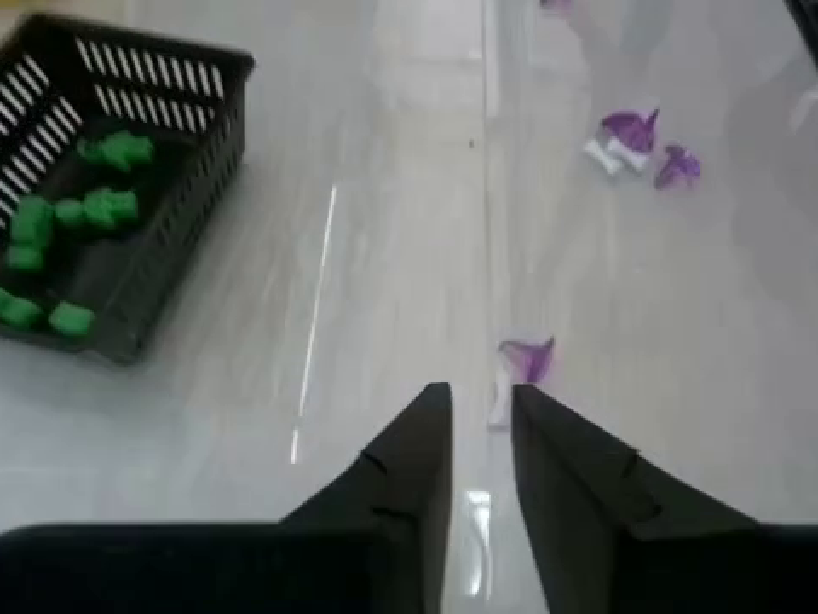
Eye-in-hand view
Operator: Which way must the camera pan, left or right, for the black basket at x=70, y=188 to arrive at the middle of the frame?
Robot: Left
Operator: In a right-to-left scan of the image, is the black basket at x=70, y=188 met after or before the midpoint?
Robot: After
